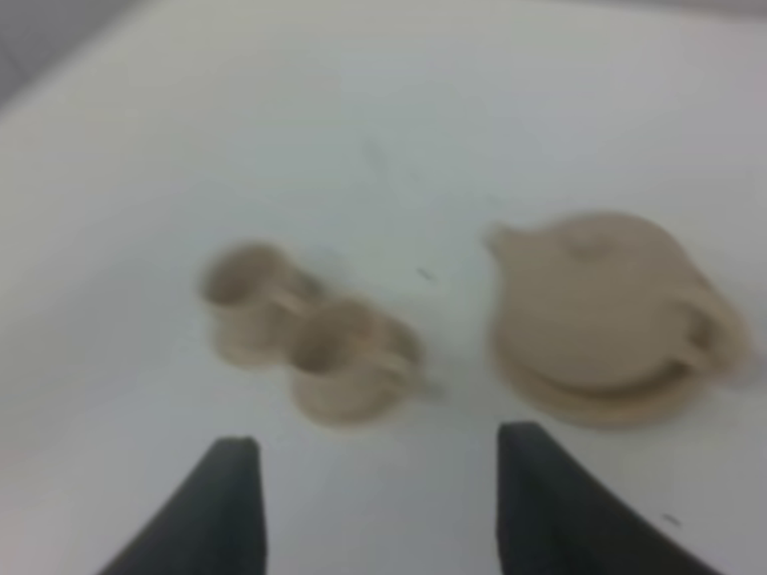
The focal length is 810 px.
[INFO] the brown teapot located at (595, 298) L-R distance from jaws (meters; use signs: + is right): +0.11
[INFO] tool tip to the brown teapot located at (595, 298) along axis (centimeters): 21
